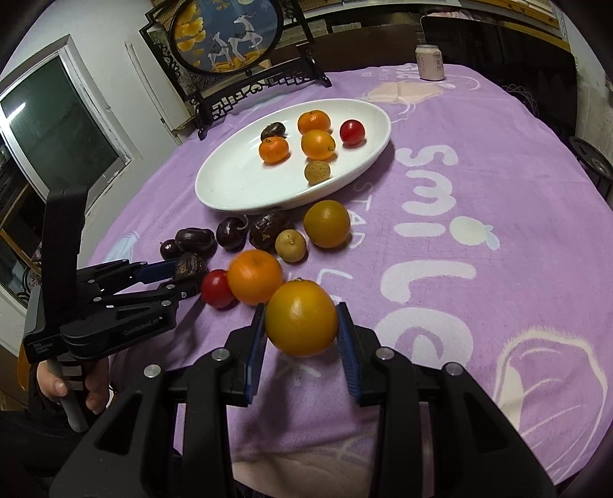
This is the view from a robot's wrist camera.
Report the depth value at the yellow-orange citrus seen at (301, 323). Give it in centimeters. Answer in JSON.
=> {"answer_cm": 9.7}
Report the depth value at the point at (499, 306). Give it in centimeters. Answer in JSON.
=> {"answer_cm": 10.8}
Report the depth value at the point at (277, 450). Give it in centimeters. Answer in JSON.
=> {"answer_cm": 9.9}
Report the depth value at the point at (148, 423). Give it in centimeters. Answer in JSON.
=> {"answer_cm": 4.0}
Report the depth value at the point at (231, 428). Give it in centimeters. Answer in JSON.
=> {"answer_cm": 11.5}
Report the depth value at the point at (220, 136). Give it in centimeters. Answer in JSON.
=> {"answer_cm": 45.4}
